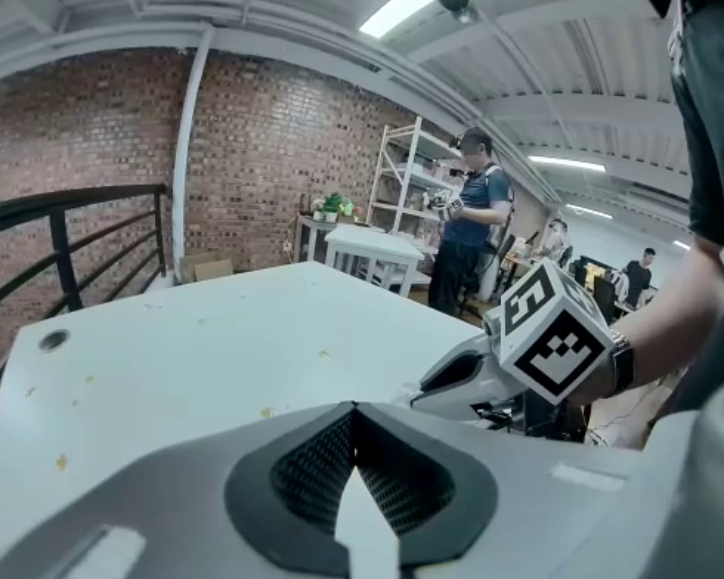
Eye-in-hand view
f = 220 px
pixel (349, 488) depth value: 15.8 centimeters
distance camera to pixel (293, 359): 30.3 centimeters
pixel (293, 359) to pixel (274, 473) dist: 26.0 centimeters
